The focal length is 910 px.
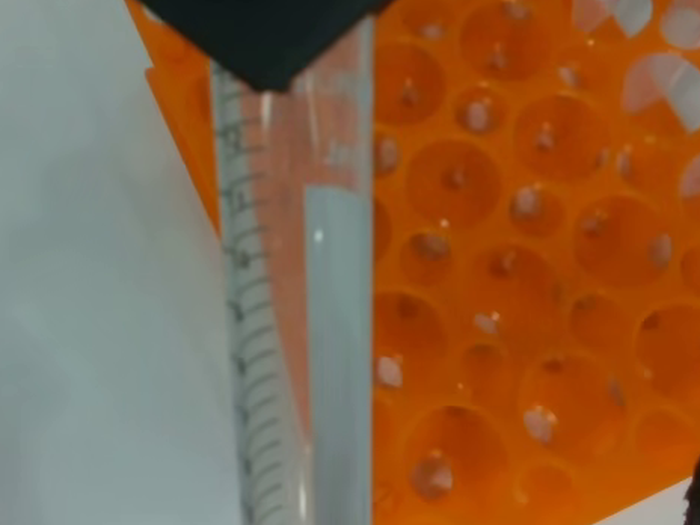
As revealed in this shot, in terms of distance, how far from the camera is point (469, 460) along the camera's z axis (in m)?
0.255

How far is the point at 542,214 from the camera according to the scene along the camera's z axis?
27.5 centimetres

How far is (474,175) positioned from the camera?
27.9 cm

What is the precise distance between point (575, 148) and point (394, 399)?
100mm

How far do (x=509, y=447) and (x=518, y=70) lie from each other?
0.124 meters

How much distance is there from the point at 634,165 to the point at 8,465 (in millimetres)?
220

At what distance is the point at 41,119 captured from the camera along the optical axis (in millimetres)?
329

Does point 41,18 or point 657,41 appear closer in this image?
point 657,41

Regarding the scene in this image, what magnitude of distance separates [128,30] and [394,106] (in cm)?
12.1

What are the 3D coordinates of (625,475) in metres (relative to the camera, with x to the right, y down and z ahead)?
(0.075, 0.059, 0.254)

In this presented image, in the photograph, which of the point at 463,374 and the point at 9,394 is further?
the point at 9,394

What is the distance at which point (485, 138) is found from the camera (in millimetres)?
274

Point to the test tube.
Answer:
[291,377]

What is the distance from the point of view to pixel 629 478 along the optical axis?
0.832ft

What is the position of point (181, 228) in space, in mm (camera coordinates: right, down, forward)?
(-60, -12, 320)

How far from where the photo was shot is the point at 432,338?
26.0cm

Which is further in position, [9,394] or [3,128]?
[3,128]

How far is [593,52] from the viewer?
0.986 feet
